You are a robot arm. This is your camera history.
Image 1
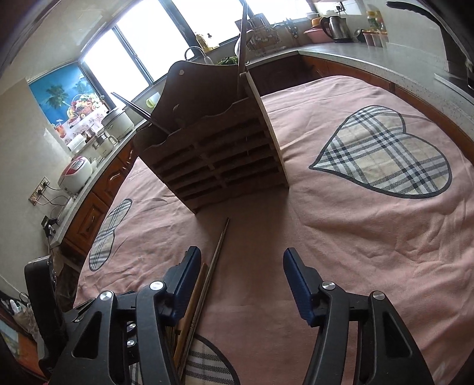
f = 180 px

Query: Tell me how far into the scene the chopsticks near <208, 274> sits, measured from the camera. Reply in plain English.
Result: I'd say 7.0 in.
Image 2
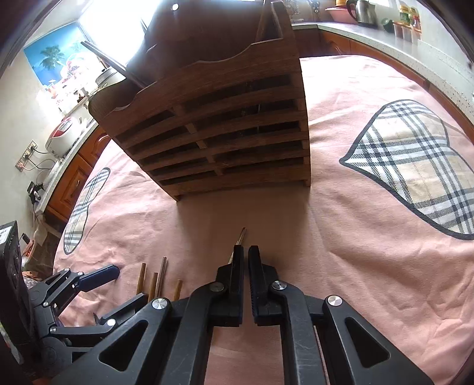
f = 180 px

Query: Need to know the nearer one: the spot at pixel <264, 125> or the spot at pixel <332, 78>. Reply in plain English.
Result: The spot at pixel <264, 125>.
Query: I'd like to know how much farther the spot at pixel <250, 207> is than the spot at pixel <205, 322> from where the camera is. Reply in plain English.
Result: 3.8 in.
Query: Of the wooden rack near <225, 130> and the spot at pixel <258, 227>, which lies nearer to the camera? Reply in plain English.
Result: Pretty sure it's the wooden rack near <225, 130>.
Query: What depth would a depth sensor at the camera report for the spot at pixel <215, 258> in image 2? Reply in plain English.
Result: I'd estimate 5.4 in.
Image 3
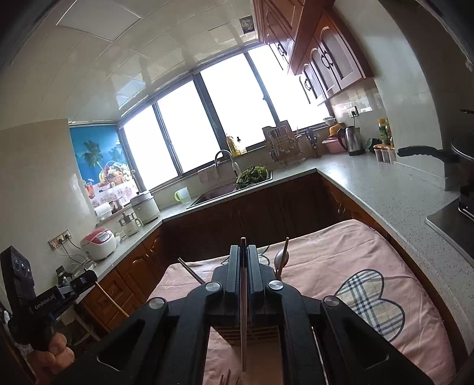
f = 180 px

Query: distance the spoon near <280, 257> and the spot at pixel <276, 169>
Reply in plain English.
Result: 60.7 in or so.
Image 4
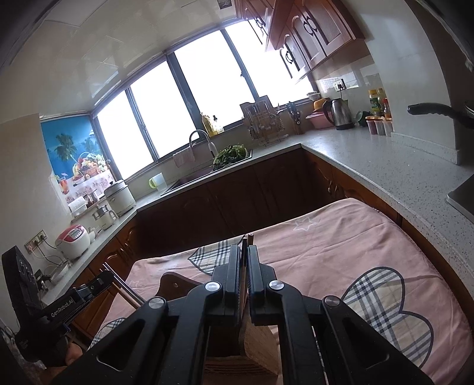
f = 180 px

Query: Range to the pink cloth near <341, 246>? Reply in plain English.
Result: Its depth is about 13.0 in.
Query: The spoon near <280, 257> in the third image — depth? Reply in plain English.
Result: 11.6 in or so.
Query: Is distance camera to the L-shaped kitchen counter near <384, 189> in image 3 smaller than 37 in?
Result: yep
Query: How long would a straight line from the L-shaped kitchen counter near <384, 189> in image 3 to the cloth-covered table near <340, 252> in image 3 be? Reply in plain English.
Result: Looks like 13.5 in.
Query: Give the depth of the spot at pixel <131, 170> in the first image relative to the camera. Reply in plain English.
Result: Estimated at 22.6 in.
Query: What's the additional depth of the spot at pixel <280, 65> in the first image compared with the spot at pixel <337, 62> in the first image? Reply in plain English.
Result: 18.3 in more distance.
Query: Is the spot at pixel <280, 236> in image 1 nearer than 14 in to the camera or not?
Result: yep
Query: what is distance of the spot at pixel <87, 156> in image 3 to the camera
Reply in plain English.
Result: Its depth is about 59.5 in.
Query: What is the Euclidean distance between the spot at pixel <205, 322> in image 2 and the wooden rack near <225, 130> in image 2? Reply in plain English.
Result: I'd say 4.1 in.
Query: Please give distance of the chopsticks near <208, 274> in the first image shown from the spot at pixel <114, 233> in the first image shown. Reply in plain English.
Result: 11.7 in or so.
